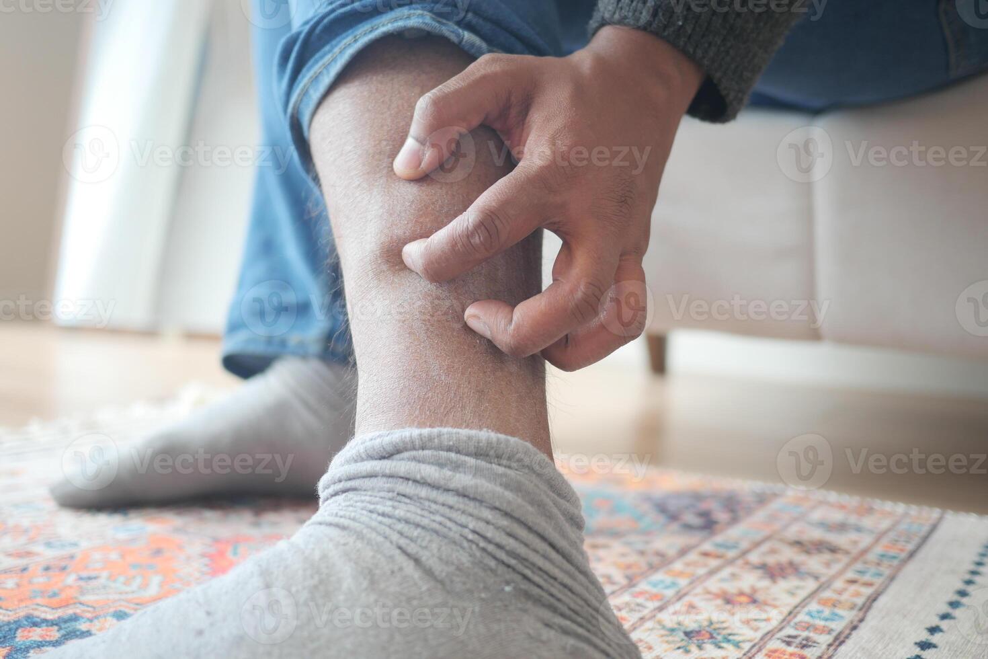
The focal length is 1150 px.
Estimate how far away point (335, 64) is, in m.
0.460
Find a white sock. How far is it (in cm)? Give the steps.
Pixel: (232, 442)
Endpoints: (57, 501), (351, 400)
Size in pixels = sqrt((351 - 57)^2 + (501 - 400)^2) = 311 px
True size ≈ 20.0 cm
Depth = focal length * true size / size in pixels = 1150 * 20.0 / 311 = 74.0 cm
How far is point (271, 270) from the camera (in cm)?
79.9
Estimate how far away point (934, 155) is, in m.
0.764
